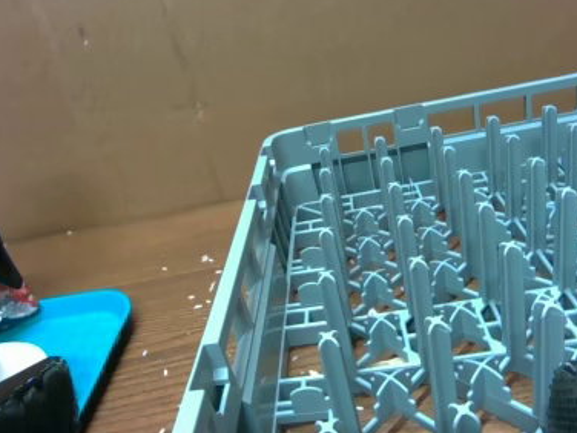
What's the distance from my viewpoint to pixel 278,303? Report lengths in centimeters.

Around 38.7 centimeters.

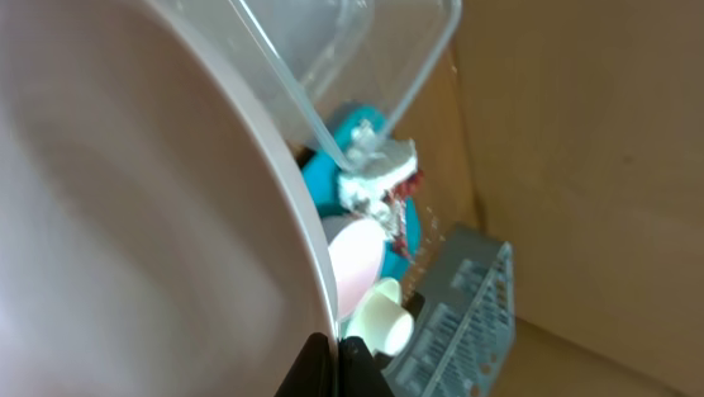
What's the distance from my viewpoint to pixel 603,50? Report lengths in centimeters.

Around 47.0 centimeters.

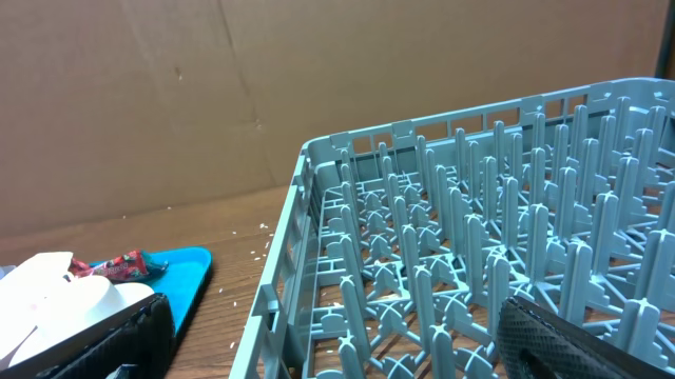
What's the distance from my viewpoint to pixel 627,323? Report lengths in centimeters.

Around 19.4 centimeters.

